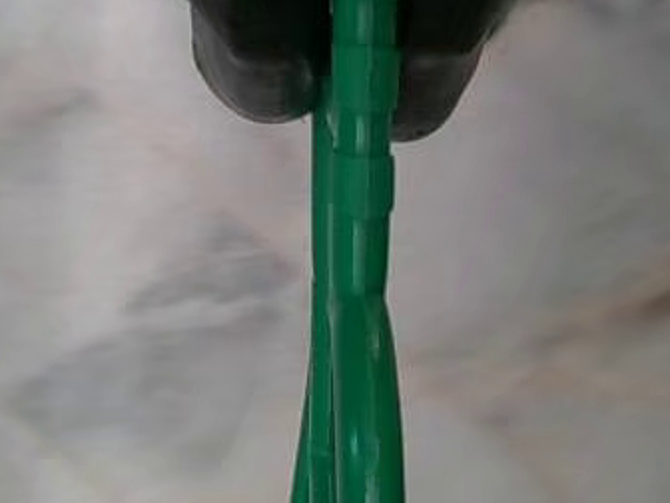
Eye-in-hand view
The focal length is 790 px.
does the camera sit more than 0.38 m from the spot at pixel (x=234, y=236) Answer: Yes
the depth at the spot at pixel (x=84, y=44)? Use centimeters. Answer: 61.1 cm
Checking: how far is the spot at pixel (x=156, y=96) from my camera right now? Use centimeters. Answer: 61.4 cm
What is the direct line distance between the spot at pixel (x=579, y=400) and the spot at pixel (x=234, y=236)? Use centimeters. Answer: 29.5 cm
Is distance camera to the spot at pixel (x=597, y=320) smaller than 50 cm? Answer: No
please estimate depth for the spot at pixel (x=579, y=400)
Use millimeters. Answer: 626 mm
